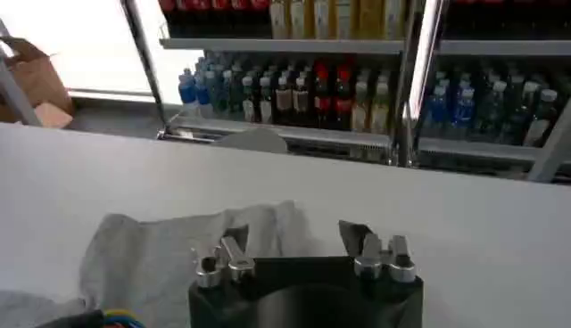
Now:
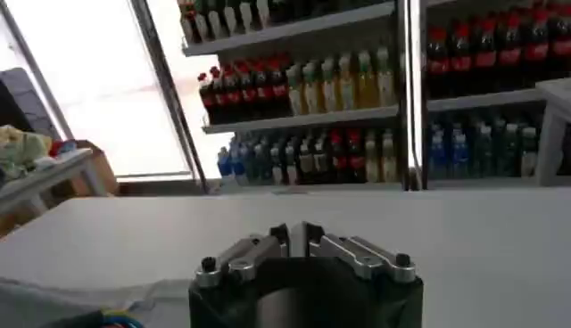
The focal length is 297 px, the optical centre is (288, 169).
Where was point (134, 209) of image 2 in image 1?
[12, 145]
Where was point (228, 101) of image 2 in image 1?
[193, 7]
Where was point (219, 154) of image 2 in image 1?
[181, 77]
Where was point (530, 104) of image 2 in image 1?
[556, 59]
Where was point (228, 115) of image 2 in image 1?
[192, 26]
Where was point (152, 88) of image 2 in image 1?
out of view
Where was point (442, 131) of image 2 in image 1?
[448, 81]
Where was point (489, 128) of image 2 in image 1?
[503, 85]
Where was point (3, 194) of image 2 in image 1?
out of view
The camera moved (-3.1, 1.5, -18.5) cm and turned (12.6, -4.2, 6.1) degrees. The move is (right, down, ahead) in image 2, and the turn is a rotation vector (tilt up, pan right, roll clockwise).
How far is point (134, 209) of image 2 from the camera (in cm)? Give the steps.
In image 1: (12, 145)
Lens distortion: small
With the camera's turn undone = (12, 145) rotated by (-12.6, 4.2, -6.1) degrees = (48, 237)
Shift in x = 48 - 134 = -86 px
Pixels from centre = 48 - 288 = -240 px
Depth = (focal length × move right - pixels from centre × move ahead) / shift = (297 × (-3.1) - (-240) × (-18.5)) / (-86) = (-920.7 - 4440) / (-86) = -5360.7 / (-86) = 62.3 cm
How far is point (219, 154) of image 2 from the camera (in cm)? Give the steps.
In image 1: (181, 77)
Lens distortion: small
With the camera's turn undone = (181, 77) rotated by (-12.6, 4.2, -6.1) degrees = (203, 156)
Shift in x = 203 - 219 = -16 px
Pixels from centre = 203 - 288 = -85 px
Depth = (focal length × move right - pixels from centre × move ahead) / shift = (297 × (-3.1) - (-85) × (-18.5)) / (-16) = (-920.7 - 1572.5) / (-16) = -2493.2 / (-16) = 155.8 cm
